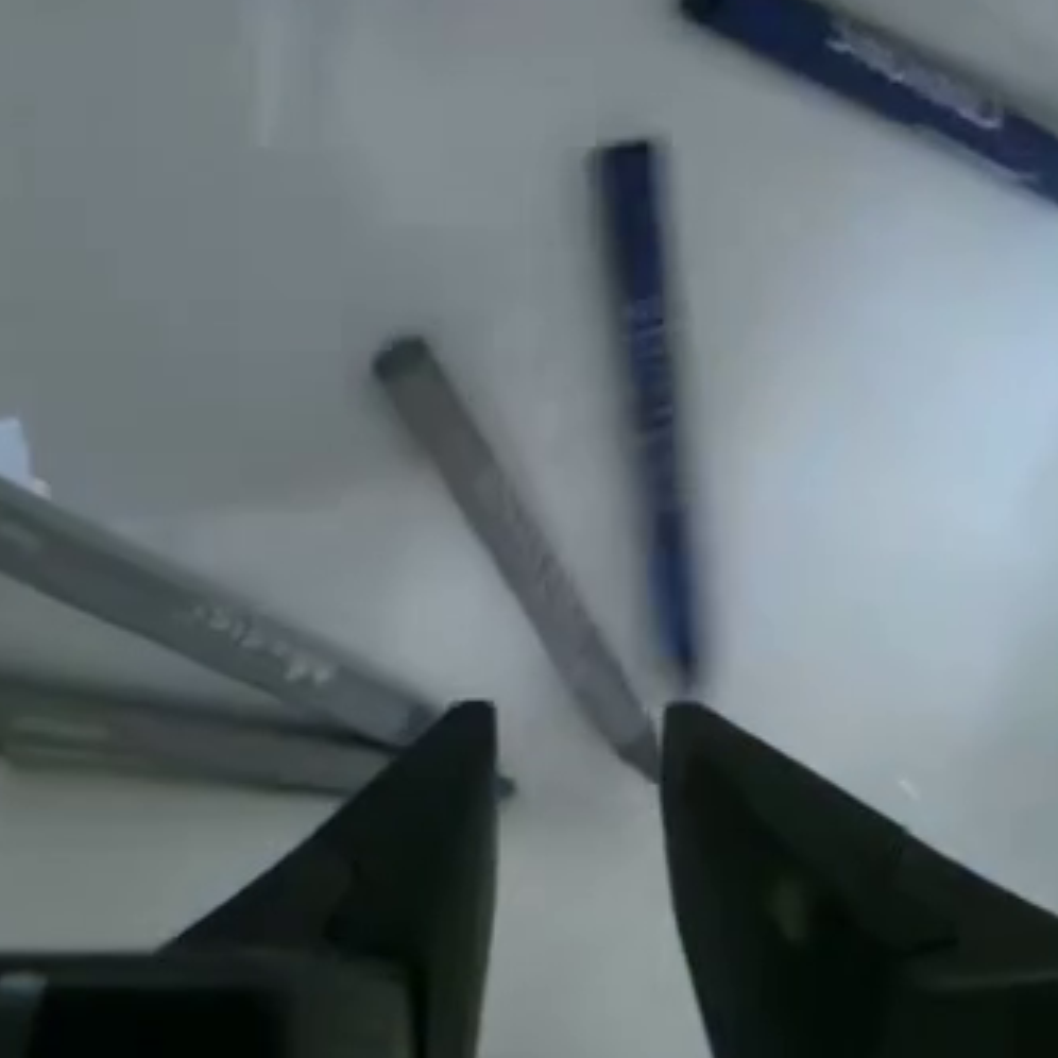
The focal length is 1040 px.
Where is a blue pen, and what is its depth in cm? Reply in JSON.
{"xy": [626, 164], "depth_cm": 13.1}
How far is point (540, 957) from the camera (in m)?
0.170
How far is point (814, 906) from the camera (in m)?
0.069
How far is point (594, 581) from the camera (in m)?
0.152
